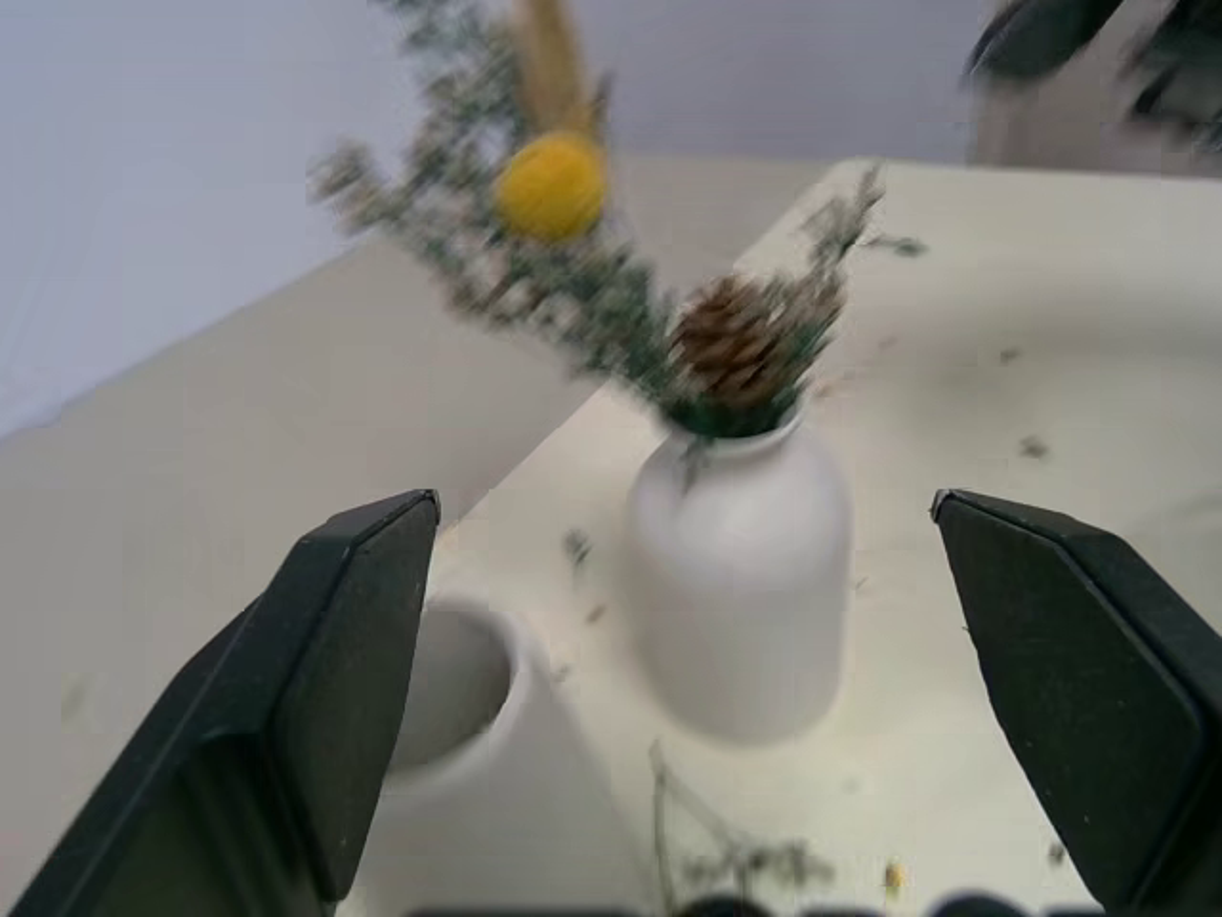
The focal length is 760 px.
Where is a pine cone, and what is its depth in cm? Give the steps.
Position in the image: (728, 342)
Endpoints: (699, 301), (774, 398)
Span in pixels = sqrt((774 - 699)**2 + (398 - 301)**2) = 123 px
Physical span ~ 3.6 cm
Distance = focal length * physical span / span in pixels = 760 * 3.6 / 123 = 22.2 cm
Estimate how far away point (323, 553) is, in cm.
7.5
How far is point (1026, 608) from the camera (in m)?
0.083
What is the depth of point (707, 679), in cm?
27.0
